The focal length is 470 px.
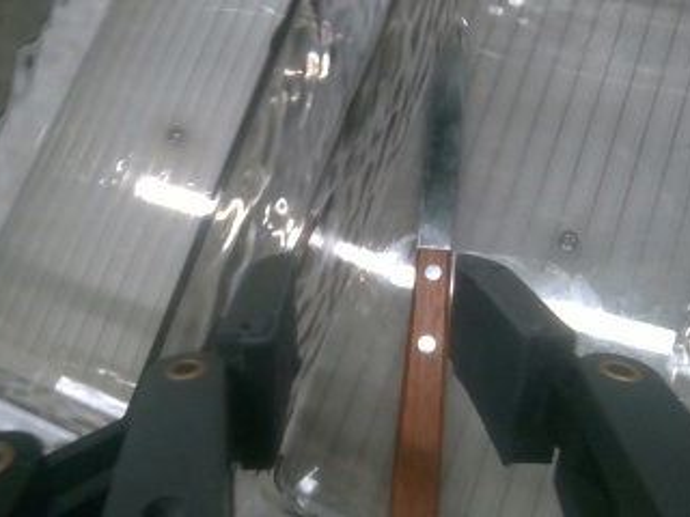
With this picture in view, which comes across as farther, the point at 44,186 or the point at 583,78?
the point at 44,186

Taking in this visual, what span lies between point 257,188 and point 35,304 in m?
0.154

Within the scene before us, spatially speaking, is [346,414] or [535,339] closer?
[535,339]

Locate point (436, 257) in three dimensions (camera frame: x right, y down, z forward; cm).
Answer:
(3.5, 0.0, 18.2)

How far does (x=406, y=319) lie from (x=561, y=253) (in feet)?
0.212

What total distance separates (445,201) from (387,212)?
2.4 centimetres

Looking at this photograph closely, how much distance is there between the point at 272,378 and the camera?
7.0 centimetres

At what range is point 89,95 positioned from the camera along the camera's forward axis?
0.783 ft

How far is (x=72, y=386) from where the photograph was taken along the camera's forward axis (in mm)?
201

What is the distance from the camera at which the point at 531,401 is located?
74mm

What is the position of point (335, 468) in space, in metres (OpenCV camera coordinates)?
(-0.004, 0.079, 0.176)

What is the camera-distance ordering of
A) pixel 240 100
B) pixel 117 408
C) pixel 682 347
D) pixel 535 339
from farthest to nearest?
1. pixel 240 100
2. pixel 117 408
3. pixel 682 347
4. pixel 535 339

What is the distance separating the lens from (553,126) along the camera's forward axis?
195mm

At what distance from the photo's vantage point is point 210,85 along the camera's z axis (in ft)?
0.750

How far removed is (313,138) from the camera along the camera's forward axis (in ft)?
0.420

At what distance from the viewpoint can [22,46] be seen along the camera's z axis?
0.709 ft

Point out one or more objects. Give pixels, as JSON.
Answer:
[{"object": "riveted wooden handle", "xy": [423, 356]}, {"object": "clear plastic bin", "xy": [630, 162]}]

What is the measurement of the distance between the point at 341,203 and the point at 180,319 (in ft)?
0.191
